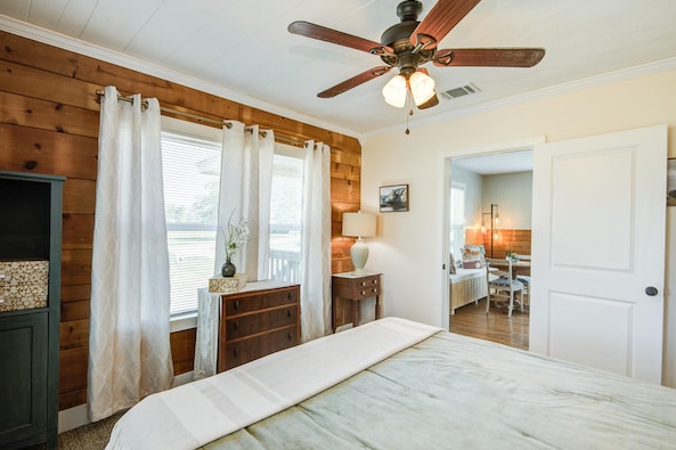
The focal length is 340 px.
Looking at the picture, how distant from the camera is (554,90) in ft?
9.06

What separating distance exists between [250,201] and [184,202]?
0.54 metres

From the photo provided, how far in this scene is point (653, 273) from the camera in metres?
2.27

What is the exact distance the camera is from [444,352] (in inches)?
68.9

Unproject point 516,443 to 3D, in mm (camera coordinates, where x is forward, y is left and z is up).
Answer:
(1038, -559, -684)

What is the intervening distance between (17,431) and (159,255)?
1145 millimetres

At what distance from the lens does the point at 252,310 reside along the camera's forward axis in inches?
103

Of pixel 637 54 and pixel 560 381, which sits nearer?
pixel 560 381

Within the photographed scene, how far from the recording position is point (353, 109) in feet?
11.1

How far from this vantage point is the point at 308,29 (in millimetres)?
1466

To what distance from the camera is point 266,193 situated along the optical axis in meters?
3.11

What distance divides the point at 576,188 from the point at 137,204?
10.7 feet

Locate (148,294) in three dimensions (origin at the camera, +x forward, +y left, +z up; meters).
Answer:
(2.40, 1.35, -0.50)

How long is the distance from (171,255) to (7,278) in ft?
3.34

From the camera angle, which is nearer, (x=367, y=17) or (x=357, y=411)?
(x=357, y=411)

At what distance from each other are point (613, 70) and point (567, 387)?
235 centimetres

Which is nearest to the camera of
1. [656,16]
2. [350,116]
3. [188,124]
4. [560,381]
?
[560,381]

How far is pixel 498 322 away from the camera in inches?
184

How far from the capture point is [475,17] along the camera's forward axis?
1.85 metres

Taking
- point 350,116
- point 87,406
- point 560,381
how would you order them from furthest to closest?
point 350,116 > point 87,406 > point 560,381

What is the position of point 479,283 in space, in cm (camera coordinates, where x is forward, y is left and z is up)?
(586, -247, -102)

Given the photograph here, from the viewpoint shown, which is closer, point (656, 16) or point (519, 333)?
point (656, 16)

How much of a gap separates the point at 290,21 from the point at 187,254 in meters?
1.87
